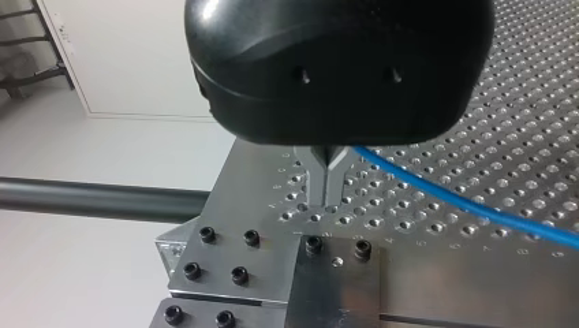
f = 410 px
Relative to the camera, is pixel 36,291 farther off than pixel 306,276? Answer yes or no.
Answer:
yes
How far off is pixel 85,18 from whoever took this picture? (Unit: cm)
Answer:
Looks like 143.3 cm.
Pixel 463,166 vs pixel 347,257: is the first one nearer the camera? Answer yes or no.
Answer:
no
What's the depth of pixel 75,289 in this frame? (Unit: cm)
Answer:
Depth: 110.0 cm.
